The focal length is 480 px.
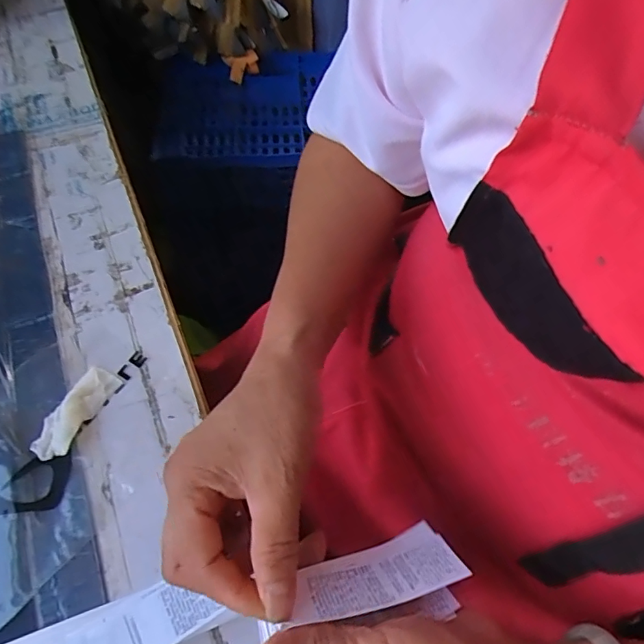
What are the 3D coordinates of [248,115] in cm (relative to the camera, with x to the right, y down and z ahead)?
(-13.2, -37.4, 86.5)

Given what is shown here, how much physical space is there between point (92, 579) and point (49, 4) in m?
0.783

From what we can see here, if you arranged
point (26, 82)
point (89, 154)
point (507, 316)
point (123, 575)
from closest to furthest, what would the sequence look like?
point (507, 316) < point (123, 575) < point (89, 154) < point (26, 82)

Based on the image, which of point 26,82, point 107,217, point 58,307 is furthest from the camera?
point 26,82

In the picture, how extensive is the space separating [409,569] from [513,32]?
0.812 ft

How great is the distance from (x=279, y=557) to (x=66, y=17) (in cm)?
80.1

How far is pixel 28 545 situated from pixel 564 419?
336mm

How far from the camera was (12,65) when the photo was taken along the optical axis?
2.020ft

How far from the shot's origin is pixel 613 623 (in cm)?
26.5

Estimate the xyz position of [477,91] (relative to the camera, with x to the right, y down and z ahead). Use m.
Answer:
(0.062, -0.093, 0.192)

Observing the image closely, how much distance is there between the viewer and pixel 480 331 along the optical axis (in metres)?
0.264

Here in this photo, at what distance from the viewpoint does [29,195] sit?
48.8 cm

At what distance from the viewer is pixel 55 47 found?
64.8cm

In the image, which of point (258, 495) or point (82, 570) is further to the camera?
point (82, 570)

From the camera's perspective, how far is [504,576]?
0.297 metres

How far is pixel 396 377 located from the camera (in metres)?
0.316

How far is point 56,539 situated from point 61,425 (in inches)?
3.00

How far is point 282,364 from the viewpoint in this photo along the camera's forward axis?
24.7 cm

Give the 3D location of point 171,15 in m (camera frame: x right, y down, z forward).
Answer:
(-0.266, -0.543, 0.846)

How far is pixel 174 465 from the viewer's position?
0.229 m

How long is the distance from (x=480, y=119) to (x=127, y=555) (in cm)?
32.4

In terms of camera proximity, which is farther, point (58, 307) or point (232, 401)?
point (58, 307)

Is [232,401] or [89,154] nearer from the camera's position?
[232,401]
